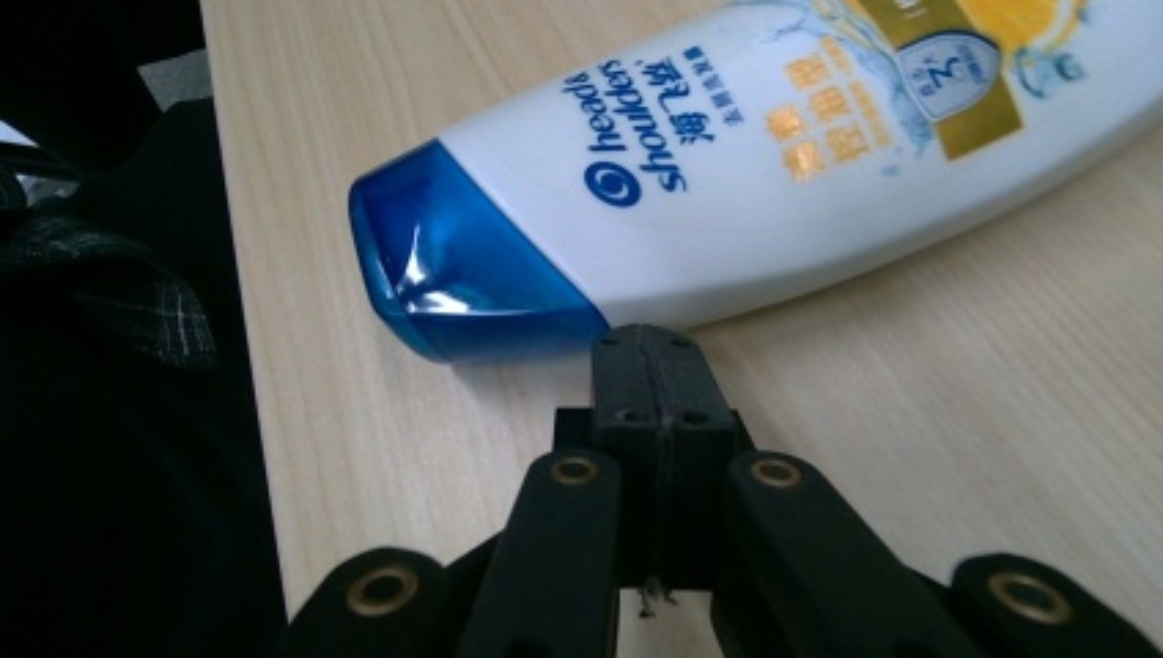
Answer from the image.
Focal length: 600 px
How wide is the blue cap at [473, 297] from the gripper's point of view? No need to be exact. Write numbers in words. thirty millimetres
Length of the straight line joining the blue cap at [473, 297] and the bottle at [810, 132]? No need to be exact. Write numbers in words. sixty-seven millimetres
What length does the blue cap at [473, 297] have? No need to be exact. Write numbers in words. forty-eight millimetres
